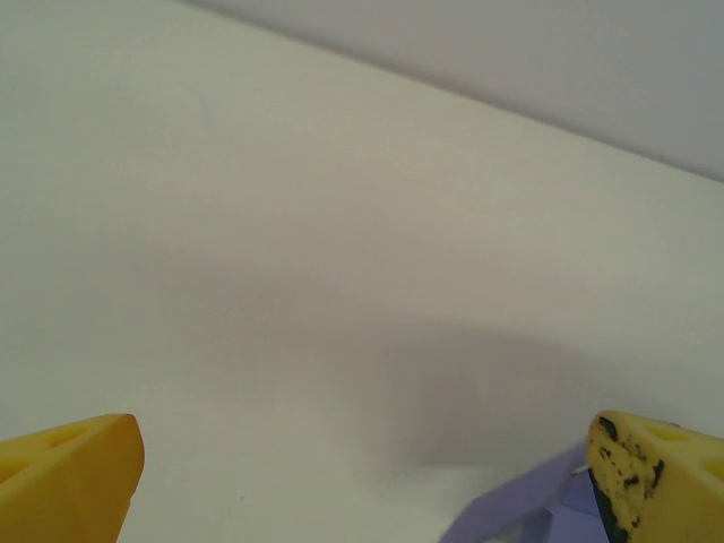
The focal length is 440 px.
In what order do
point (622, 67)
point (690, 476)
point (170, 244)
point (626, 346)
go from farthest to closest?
point (622, 67) → point (626, 346) → point (170, 244) → point (690, 476)

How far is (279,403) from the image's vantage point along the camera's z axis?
0.266 m

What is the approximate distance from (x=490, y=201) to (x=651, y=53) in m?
0.234

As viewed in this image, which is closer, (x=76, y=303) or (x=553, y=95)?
(x=76, y=303)

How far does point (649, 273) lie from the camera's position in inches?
16.94

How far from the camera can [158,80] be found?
0.367m

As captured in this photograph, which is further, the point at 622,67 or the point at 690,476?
the point at 622,67

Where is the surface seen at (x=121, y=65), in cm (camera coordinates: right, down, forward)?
(-19.6, -17.1, 36.4)

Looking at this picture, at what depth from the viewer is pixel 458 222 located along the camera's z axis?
1.271 feet

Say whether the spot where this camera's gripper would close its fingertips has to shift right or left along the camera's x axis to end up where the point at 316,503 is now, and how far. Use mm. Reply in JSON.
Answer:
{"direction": "left", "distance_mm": 25}

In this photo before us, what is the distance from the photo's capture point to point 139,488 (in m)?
0.224

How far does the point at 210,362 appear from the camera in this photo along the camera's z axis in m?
0.266

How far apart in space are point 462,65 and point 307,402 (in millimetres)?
397

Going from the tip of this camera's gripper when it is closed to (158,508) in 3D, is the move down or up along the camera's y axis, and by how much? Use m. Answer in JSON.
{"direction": "down", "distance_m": 0.085}

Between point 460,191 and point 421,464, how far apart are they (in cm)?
24.2

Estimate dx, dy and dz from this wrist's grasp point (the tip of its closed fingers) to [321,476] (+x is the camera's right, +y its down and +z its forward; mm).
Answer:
(-23, 82, 159)

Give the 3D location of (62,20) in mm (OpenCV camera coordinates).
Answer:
(-248, -210, 369)

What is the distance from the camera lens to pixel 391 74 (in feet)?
1.538

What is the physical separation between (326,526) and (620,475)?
19.9 cm

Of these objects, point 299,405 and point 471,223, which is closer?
point 299,405

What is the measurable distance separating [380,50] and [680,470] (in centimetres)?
49.1

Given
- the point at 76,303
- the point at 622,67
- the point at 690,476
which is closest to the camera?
the point at 690,476

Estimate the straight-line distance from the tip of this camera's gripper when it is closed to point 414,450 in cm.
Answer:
20.1

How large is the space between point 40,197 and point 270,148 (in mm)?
166

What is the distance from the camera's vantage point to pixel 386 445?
10.71 inches

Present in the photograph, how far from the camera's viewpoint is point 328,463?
25.7 centimetres

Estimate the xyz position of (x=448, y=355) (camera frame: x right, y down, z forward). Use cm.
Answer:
(6.5, 6.0, 31.7)
